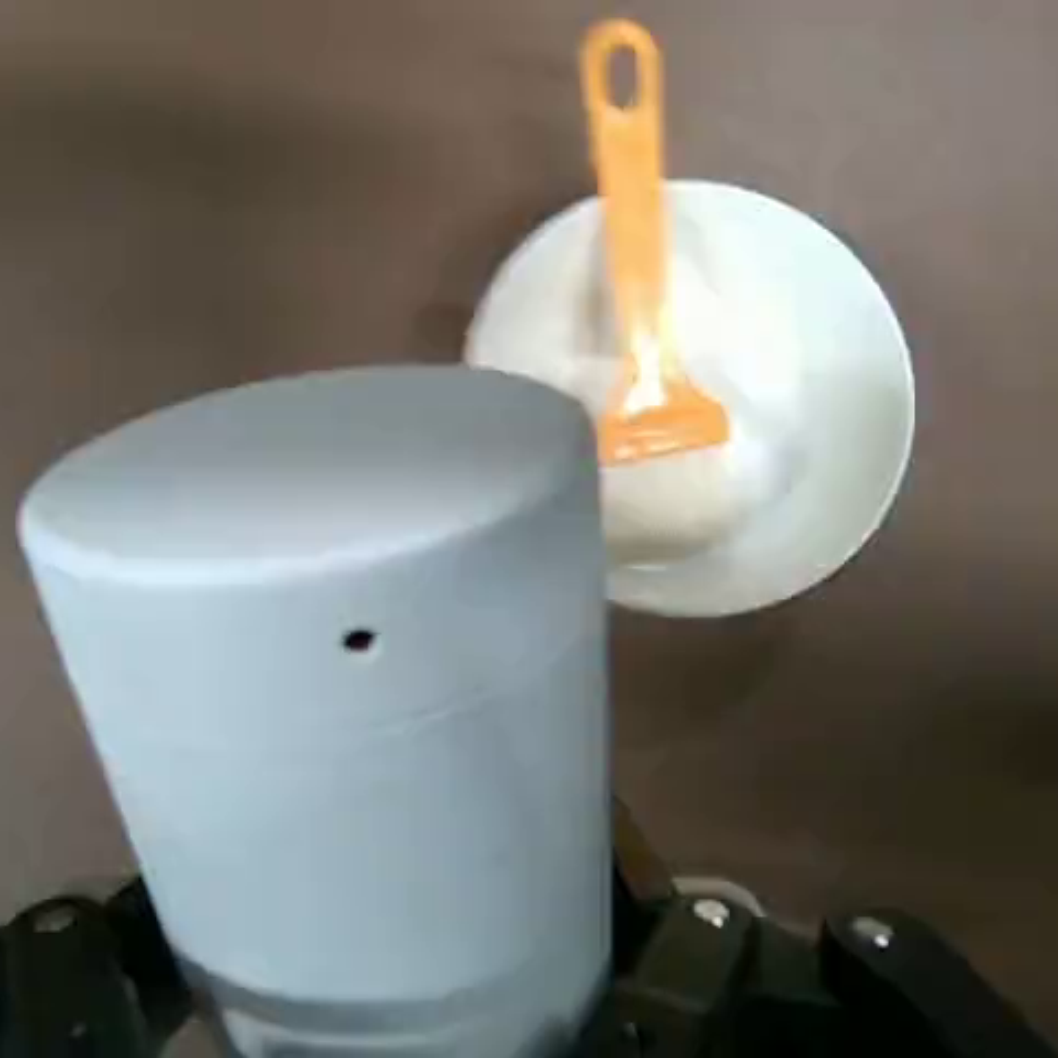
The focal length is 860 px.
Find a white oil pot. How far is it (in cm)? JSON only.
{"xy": [351, 684], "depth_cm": 6.9}
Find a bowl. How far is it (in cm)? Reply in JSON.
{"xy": [763, 413], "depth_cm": 23.9}
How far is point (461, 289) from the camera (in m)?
0.276
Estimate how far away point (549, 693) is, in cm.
8.0
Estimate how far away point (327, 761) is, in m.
0.072
